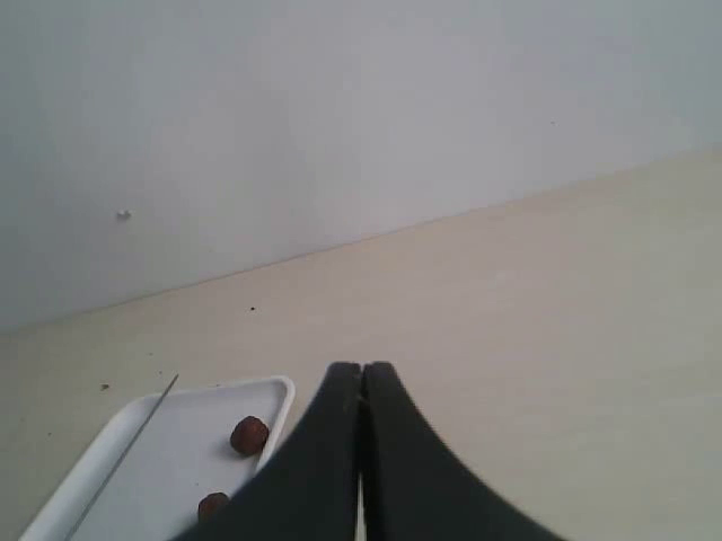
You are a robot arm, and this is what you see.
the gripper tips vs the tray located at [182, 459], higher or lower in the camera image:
higher
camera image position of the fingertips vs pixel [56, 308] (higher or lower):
lower
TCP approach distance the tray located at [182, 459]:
26.1 centimeters
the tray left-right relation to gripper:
left
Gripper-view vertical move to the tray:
down
